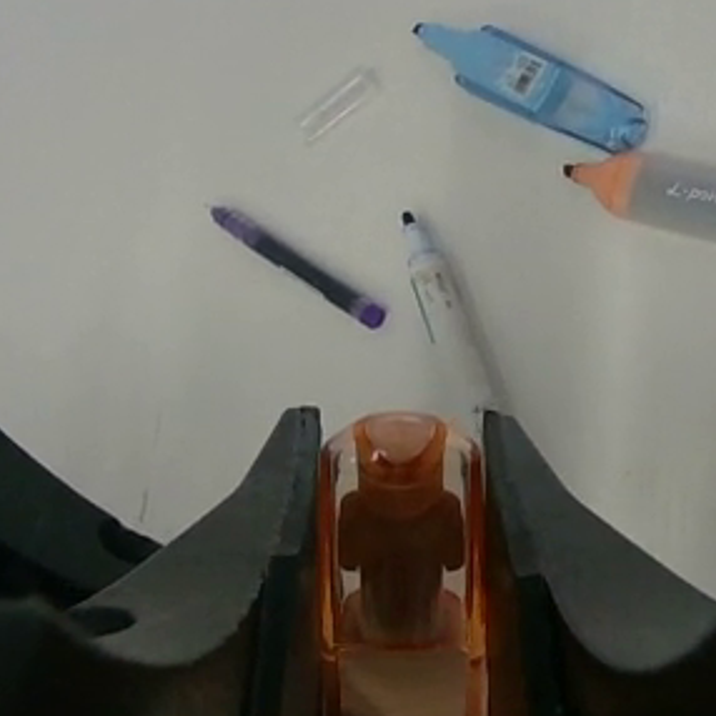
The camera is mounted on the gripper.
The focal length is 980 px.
[request] Copying the photo's arrangement of the thin purple pen located at (299,261) and the light blue cap located at (531,83) onto a shelf, which side would the light blue cap located at (531,83) occupy, right or left?
[reply] right
[request] Is pulling the thin white pen located at (449,304) to the left in the photo a way to move it away from the thin purple pen located at (299,261)?
[reply] no
[request] Turn the image a quarter turn counterclockwise. Which of the thin purple pen located at (299,261) or the light blue cap located at (531,83) would then be further right?
[reply] the thin purple pen
